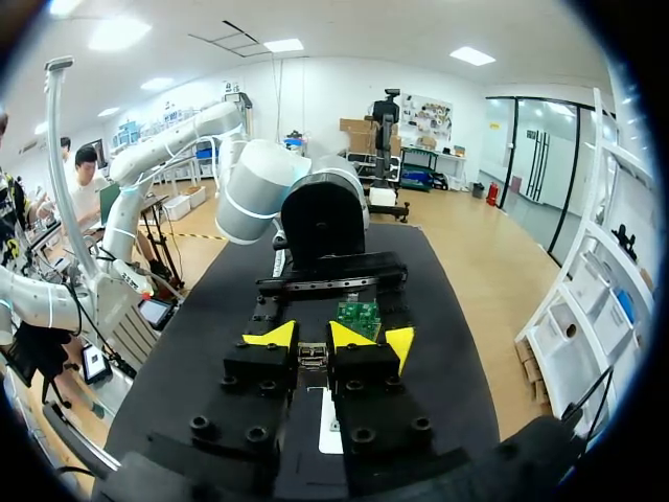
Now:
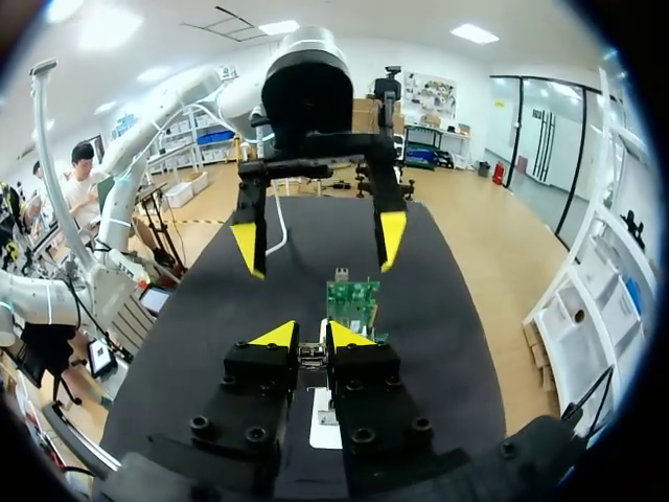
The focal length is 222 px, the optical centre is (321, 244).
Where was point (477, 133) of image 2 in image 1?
[471, 154]
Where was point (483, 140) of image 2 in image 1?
[477, 161]
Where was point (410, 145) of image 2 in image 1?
[406, 167]
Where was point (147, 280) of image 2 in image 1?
[151, 293]
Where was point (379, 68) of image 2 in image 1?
[379, 89]
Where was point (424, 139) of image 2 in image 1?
[420, 161]
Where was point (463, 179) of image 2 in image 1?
[457, 200]
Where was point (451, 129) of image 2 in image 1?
[446, 151]
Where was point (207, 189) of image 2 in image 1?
[204, 204]
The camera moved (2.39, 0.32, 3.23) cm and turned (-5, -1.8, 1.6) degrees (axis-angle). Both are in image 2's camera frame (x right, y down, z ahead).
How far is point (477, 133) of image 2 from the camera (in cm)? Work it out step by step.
Same point in image 1: (471, 154)
Lens distortion: too large to triangulate
Depth ≈ 318.9 cm
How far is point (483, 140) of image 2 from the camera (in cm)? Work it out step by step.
Same point in image 1: (477, 161)
Lens distortion: too large to triangulate
Depth ≈ 323.9 cm
